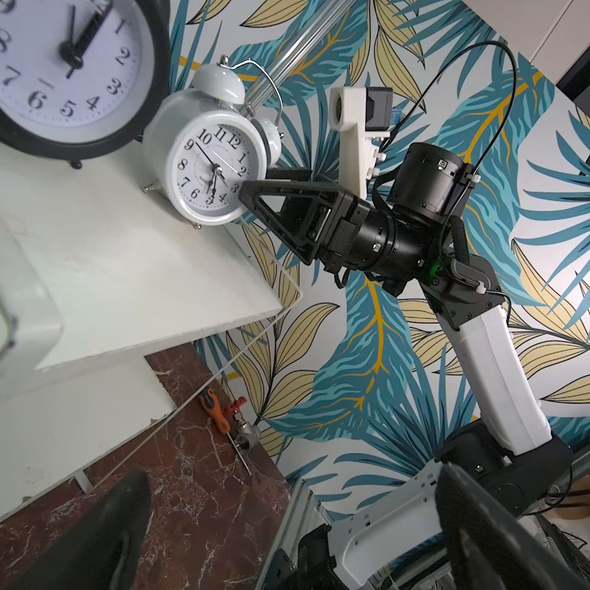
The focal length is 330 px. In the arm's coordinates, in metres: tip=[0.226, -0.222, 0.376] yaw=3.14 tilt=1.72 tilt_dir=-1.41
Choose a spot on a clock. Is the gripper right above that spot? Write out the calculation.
Clock: at (59, 70)
Spot straight below the gripper: (211, 548)
Offset right in the image ≈ -0.163 m
Offset up in the image ≈ 0.084 m
Image right, in the arm's axes = (cos(yaw), sin(yaw)) = (cos(3.14), sin(3.14)) = (-1.000, 0.002)
Image up, in the arm's axes = (-sin(yaw), cos(yaw)) = (-0.002, -1.000)
Move = offset right × image right + offset up × image up = -0.163 × (-1.000, 0.002) + 0.084 × (-0.002, -1.000) = (0.163, -0.084) m
Goal = tip + move = (0.226, -0.222) + (0.163, -0.084) = (0.389, -0.306) m
Length of the move = √(0.163² + (-0.084)²) = 0.183 m
Lined up (within 0.02 m)? 0.183 ≥ 0.02, so no
